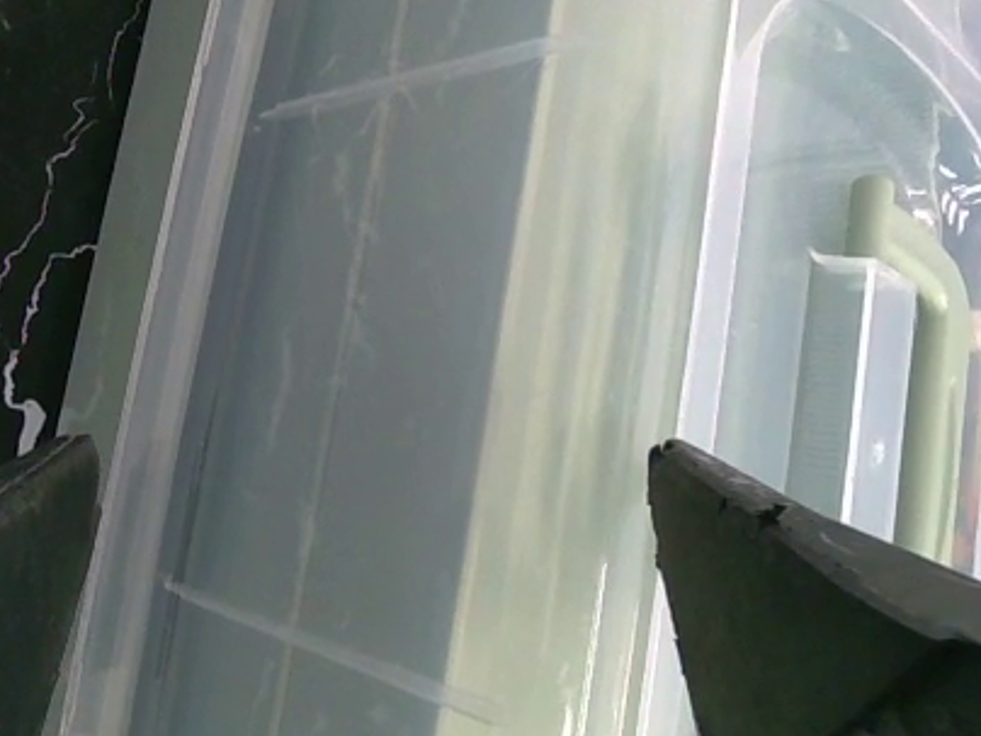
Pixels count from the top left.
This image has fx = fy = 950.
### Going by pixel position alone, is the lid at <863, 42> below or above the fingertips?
above

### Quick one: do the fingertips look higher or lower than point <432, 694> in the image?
higher

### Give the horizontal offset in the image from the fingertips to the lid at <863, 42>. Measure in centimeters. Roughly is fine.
12 cm right

